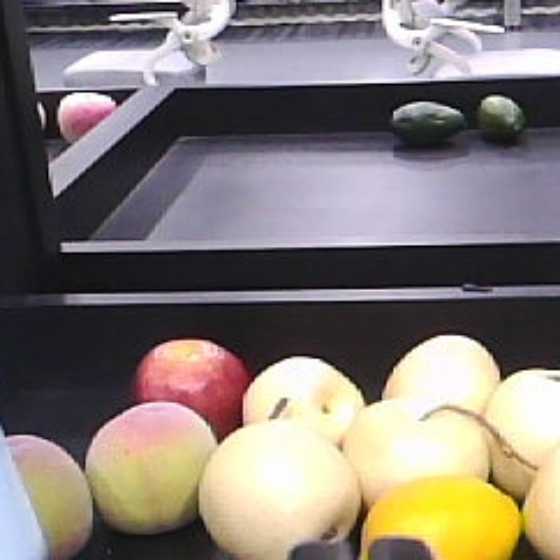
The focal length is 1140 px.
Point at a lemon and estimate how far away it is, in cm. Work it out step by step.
Location: (466, 519)
Endpoints: (370, 510), (513, 550)
Size in pixels = √((513 - 370)² + (550 - 510)²) = 148 px
Real size ≈ 7.5 cm
Depth = focal length · real size / size in pixels = 1140 · 7.5 / 148 = 57.8 cm
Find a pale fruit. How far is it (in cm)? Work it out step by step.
Location: (281, 489)
Endpoints: (209, 528), (341, 455)
Size in pixels = √((341 - 209)² + (528 - 455)²) = 151 px
Real size ≈ 7.9 cm
Depth = focal length · real size / size in pixels = 1140 · 7.9 / 151 = 59.6 cm
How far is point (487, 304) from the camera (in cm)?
80.4
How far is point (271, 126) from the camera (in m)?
1.582
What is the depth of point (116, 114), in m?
1.421
